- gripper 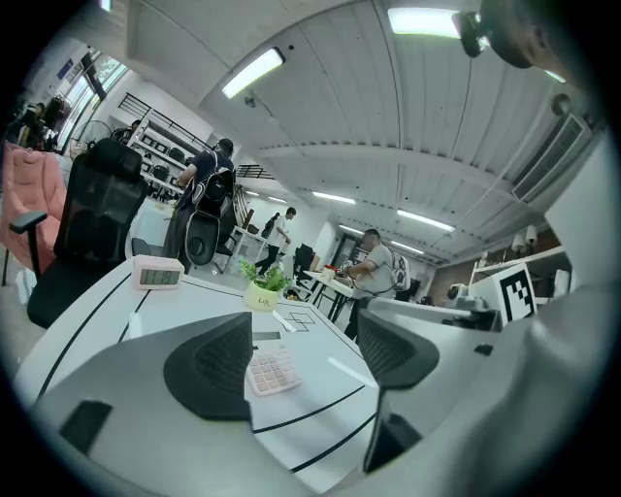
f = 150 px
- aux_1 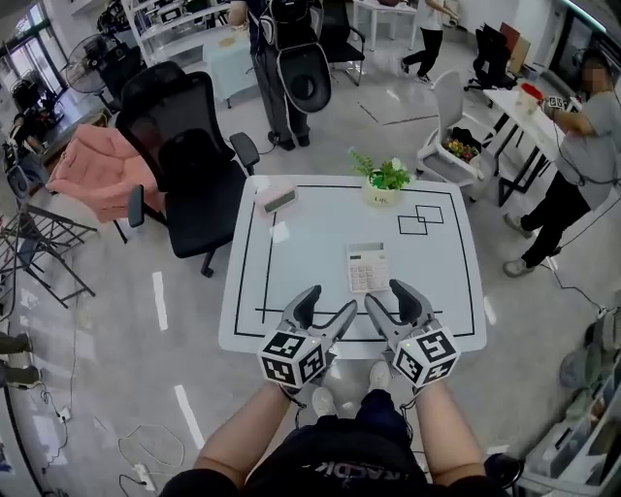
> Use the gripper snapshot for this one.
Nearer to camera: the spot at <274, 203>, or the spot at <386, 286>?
spot at <386, 286>
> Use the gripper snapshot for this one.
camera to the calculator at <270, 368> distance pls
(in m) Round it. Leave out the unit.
0.26
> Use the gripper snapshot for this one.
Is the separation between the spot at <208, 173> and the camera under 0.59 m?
Nope
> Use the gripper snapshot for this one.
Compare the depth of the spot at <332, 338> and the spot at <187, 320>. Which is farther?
spot at <332, 338>
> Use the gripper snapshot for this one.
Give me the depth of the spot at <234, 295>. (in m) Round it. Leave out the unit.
0.48
